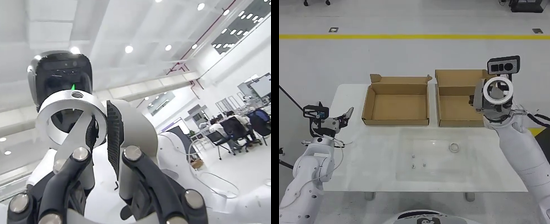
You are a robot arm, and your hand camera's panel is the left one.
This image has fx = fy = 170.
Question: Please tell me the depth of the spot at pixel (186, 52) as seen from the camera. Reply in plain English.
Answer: The camera is 7.50 m from the spot at pixel (186, 52).

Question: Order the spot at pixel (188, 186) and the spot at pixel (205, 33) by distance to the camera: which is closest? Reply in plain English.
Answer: The nearer one is the spot at pixel (188, 186).

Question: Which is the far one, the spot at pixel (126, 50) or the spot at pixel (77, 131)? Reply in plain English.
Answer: I'd go with the spot at pixel (126, 50).

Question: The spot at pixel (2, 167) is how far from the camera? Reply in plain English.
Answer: The spot at pixel (2, 167) sits about 5.02 m away.

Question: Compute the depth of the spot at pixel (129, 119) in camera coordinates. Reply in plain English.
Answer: That's 0.11 m.

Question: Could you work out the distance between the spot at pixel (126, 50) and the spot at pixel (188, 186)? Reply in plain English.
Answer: Around 5.32 m, point to point.

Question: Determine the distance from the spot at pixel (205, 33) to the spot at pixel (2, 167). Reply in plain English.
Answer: They're about 8.87 m apart.

